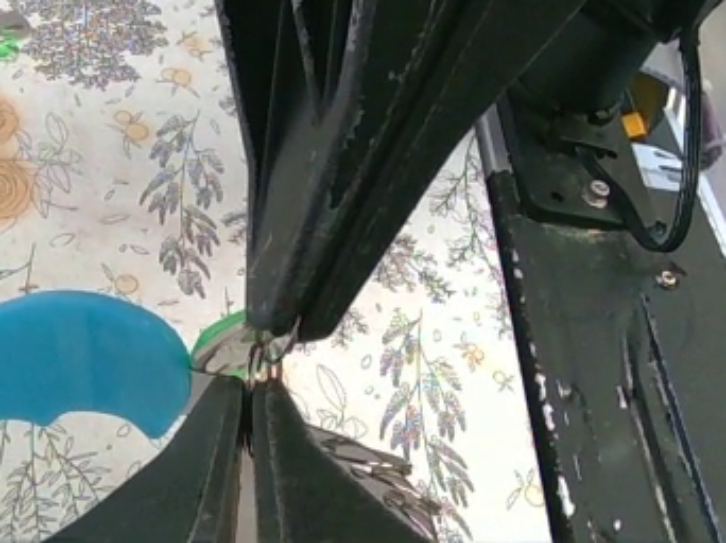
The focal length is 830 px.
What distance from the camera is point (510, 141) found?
442 mm

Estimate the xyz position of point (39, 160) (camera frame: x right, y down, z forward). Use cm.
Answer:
(-14.1, -4.9, 34.6)

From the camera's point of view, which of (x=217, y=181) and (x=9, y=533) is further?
(x=217, y=181)

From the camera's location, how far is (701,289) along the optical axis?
413 millimetres

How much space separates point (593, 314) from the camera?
1.263 ft

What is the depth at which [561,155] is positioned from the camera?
17.27 inches

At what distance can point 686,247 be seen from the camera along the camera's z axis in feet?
1.404

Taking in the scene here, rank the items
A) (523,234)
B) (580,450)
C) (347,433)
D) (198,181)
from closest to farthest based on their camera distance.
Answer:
(347,433), (580,450), (198,181), (523,234)

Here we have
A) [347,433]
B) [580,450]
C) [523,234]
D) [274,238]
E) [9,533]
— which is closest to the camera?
[274,238]

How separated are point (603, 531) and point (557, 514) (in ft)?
0.059

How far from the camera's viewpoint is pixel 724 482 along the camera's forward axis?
346 mm

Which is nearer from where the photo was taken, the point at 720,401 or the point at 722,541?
the point at 722,541

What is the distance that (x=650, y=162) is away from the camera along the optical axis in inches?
18.72

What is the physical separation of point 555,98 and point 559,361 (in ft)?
0.518

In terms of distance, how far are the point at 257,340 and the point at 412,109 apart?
0.153ft

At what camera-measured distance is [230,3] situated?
0.142 metres

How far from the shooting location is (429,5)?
0.351ft

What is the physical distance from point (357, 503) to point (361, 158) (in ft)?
0.163

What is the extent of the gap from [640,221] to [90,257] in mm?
261

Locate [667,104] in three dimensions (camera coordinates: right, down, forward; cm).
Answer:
(18.1, -10.0, 52.1)

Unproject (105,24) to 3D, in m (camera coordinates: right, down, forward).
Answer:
(-0.133, -0.128, 0.414)

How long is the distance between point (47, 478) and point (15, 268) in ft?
0.294

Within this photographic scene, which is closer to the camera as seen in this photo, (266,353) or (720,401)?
(266,353)
